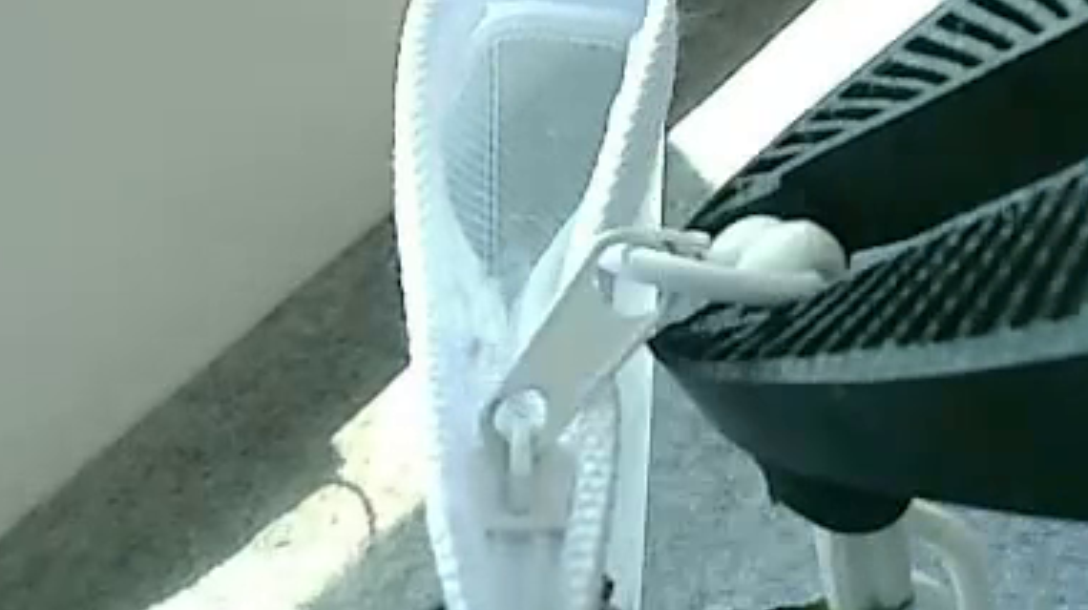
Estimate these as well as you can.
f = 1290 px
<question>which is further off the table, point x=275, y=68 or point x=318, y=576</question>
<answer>point x=275, y=68</answer>
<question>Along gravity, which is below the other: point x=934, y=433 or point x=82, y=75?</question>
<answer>point x=82, y=75</answer>
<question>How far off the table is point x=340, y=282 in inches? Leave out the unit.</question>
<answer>0.0</answer>
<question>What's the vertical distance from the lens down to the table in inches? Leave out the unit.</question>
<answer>10.3</answer>
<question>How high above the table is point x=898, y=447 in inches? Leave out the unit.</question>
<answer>7.1</answer>
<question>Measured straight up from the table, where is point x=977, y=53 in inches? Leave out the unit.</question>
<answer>7.3</answer>
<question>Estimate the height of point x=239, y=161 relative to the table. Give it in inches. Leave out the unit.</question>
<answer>1.6</answer>
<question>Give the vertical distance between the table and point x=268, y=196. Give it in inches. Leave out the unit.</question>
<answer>0.8</answer>
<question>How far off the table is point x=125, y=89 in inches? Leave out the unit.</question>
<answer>3.6</answer>
